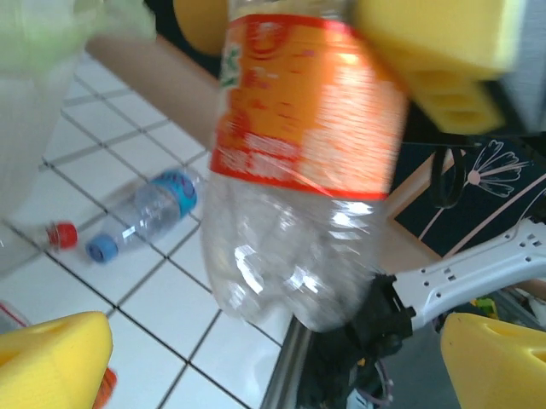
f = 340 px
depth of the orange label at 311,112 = 82 mm
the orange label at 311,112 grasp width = 52 mm
